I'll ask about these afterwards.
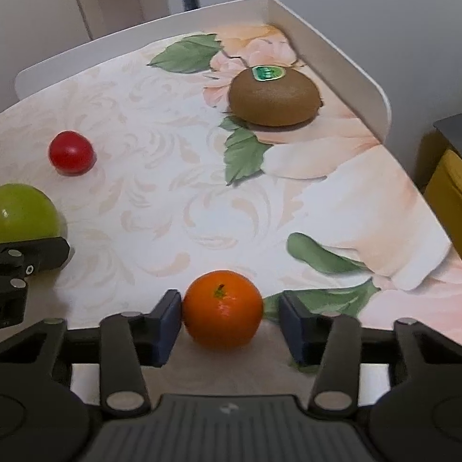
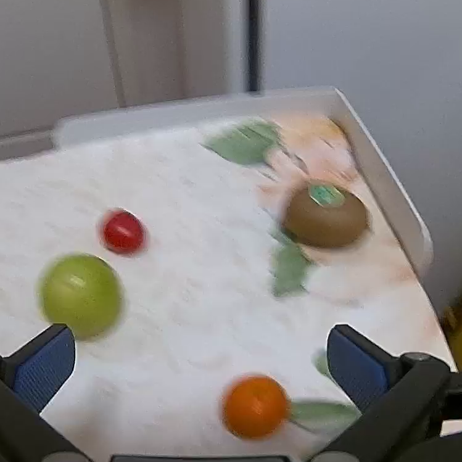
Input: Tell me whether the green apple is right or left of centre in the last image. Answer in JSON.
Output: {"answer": "left"}
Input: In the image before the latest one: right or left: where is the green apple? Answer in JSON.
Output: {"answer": "left"}
